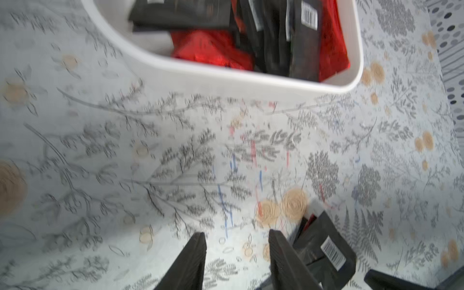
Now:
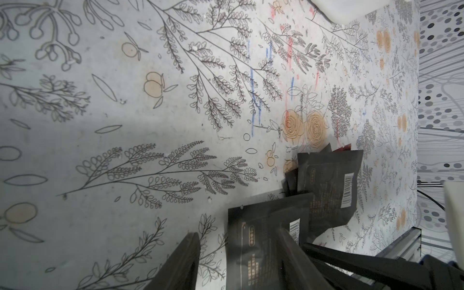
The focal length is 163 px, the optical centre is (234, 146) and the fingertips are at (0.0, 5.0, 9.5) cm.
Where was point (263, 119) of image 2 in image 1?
[235, 219]
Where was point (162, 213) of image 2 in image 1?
out of view
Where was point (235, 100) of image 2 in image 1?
[207, 216]
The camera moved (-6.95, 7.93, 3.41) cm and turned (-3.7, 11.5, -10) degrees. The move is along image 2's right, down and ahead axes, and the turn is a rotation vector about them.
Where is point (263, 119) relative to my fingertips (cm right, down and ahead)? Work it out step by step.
Same point in image 1: (235, 219)
Lens distortion: small, but non-square pixels can throw off triangulation
Depth by eye ~ 13.8 cm
Right of the camera ~ 2.4 cm
Down from the camera ~ -2.1 cm
From the fingertips = (right, down, depth) - fingertips = (2.4, -2.1, 13.8) - (0.0, 5.0, 9.5) = (2.4, -7.1, 4.3) cm
Between the fingers? no
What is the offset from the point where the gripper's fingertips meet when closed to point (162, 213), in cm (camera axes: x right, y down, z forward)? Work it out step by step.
Same point in image 1: out of view, so can't triangulate
Depth by eye ~ 9.5 cm
Right of the camera ~ -4.2 cm
Down from the camera ~ 3.7 cm
From the fingertips = (right, down, depth) - fingertips = (-4.2, 3.7, 9.5) - (0.0, 5.0, 9.5) = (-4.2, -1.3, 0.0) cm
Between the fingers? maybe
